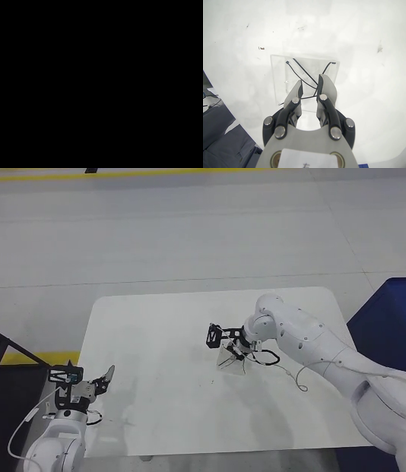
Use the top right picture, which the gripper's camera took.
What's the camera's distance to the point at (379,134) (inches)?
7.8
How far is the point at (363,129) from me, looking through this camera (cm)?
19.3
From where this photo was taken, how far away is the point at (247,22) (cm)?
11.8
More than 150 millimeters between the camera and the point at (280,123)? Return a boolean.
False
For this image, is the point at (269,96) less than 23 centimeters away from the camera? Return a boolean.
True
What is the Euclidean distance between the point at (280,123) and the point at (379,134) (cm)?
29.1
